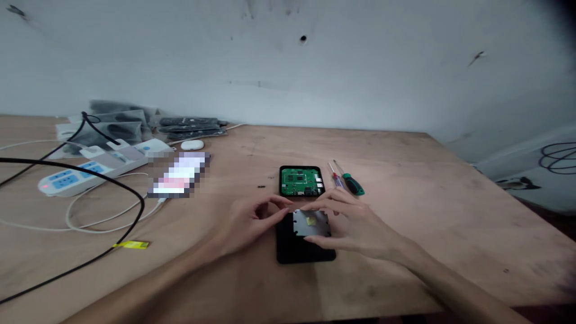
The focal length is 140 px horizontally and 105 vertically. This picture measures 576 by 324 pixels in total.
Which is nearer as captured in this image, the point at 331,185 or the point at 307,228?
the point at 307,228

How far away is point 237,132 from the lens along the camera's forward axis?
50.5 cm

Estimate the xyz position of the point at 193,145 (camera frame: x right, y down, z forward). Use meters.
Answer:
(-0.273, -0.068, 0.412)

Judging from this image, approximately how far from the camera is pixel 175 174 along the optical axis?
1.165 feet

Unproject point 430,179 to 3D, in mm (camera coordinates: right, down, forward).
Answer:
(421, 63, 416)

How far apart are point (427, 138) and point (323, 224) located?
0.715 metres

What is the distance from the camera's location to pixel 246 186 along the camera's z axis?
1.158ft

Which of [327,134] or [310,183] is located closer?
[310,183]

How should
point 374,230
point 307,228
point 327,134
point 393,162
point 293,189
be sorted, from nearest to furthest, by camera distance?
point 374,230, point 307,228, point 293,189, point 393,162, point 327,134

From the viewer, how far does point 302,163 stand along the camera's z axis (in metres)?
0.419

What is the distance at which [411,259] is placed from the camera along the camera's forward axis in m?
0.186

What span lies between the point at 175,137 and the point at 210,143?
0.102 meters

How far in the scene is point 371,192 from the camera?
36.8cm

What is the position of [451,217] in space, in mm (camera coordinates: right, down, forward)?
(381, 168, 329)

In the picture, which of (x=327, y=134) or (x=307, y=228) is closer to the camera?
(x=307, y=228)

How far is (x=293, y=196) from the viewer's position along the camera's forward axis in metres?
0.337

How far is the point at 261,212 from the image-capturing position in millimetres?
282

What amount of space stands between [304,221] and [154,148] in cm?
46.4

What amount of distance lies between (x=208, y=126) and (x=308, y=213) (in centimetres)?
45.4

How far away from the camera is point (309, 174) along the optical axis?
380mm

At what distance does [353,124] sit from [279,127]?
0.293 meters

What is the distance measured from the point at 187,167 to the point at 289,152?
28.5 cm

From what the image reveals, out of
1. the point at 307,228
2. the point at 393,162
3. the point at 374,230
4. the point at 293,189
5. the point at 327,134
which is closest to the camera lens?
the point at 374,230
